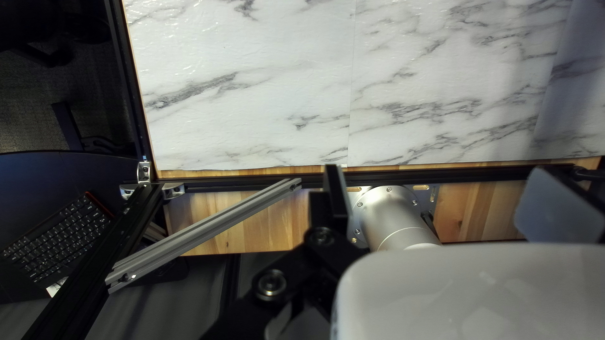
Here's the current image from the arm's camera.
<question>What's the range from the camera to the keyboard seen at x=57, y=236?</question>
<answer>Depth: 766 millimetres.</answer>
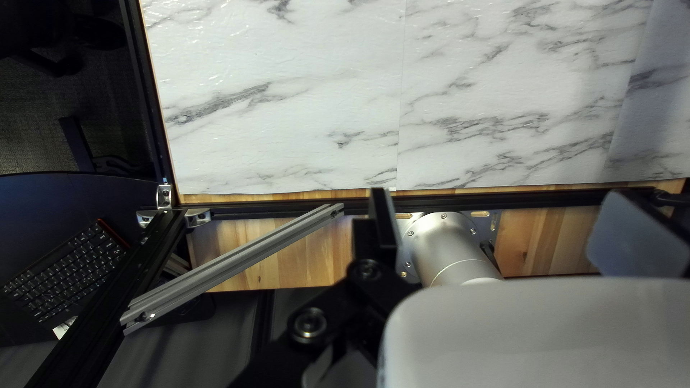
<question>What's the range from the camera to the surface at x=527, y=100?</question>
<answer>Depth: 510 millimetres.</answer>
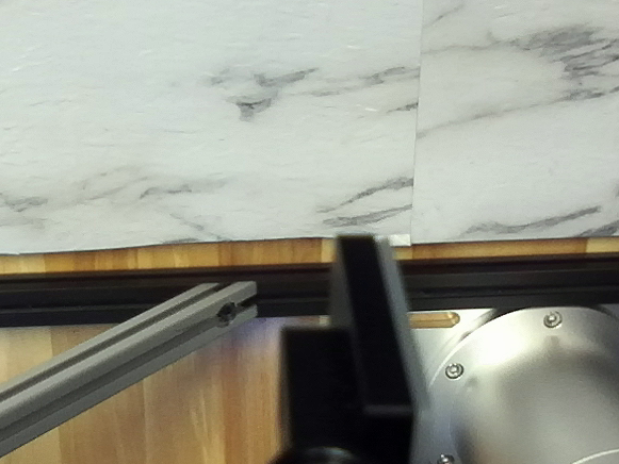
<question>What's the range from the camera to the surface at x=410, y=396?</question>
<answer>Depth: 111 millimetres.</answer>
